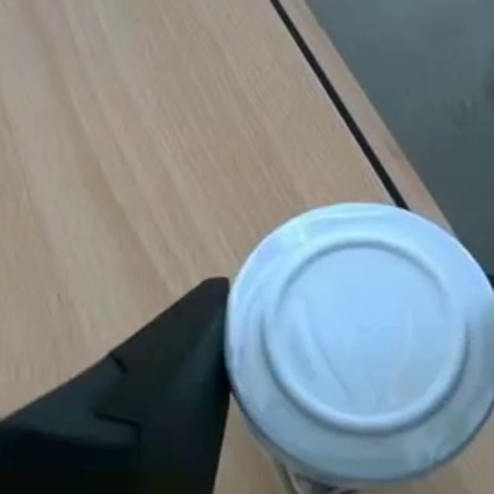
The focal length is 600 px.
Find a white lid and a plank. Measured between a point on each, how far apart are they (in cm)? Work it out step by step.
White lid: at (362, 316), depth ≈ 9.2 cm
Plank: at (79, 129), depth ≈ 24.0 cm
Offset across the image ≈ 11.0 cm
Depth offset = 24.0 - 9.2 = 14.8 cm
Straight-line distance = √(offset across the image² + depth offset²) = √(11.0² + 14.8²) = 18.4 cm
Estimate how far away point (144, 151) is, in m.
0.235
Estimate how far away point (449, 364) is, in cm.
8.8
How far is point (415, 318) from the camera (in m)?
0.092
